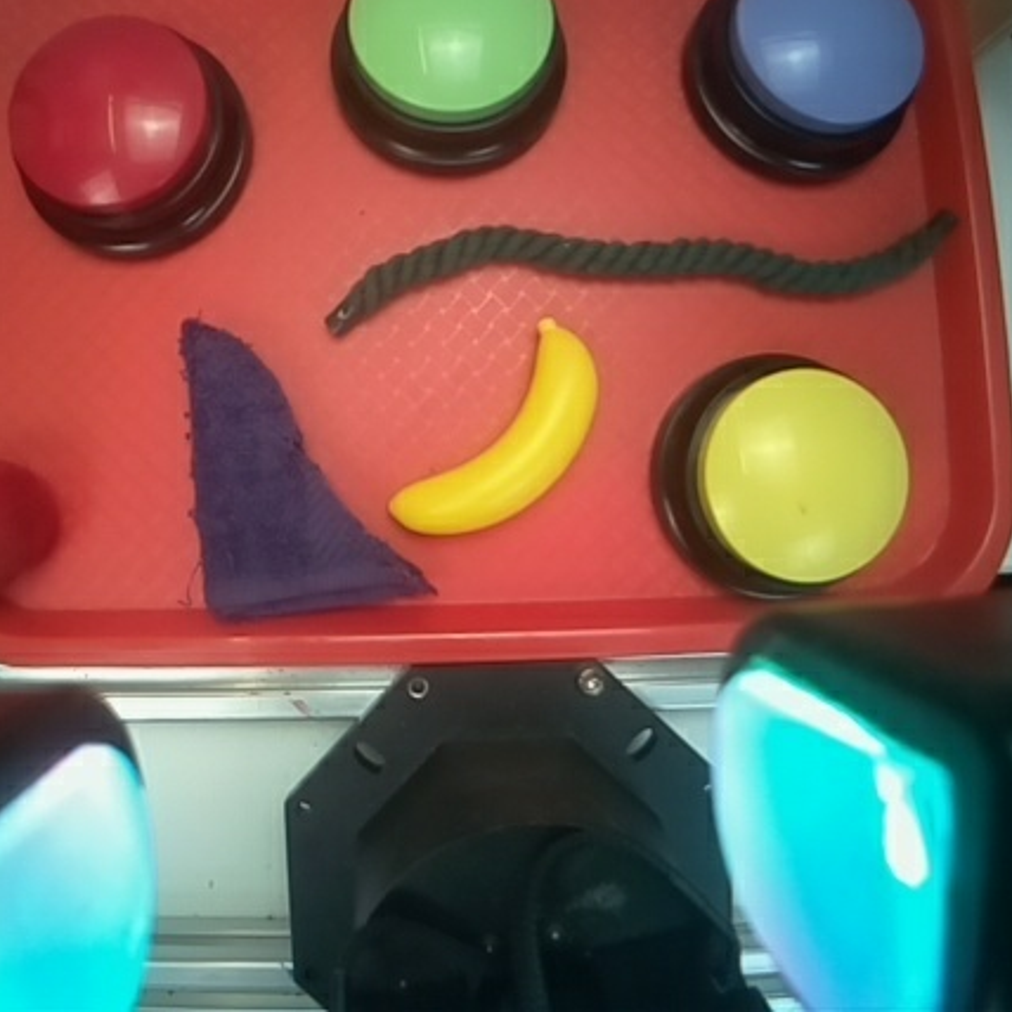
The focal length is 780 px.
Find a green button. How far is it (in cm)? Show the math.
Position in the image: (450, 8)
Edges: (351, 27), (554, 27)
Size in the image = 554 - 351 = 203 px
Actual size ≈ 6.9 cm
Distance = focal length × actual size / size in the image = 780 × 6.9 / 203 = 26.5 cm
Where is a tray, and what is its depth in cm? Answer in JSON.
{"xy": [31, 355], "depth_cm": 28.3}
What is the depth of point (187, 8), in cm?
29.5
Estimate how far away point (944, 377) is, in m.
0.29
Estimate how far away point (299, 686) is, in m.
0.28
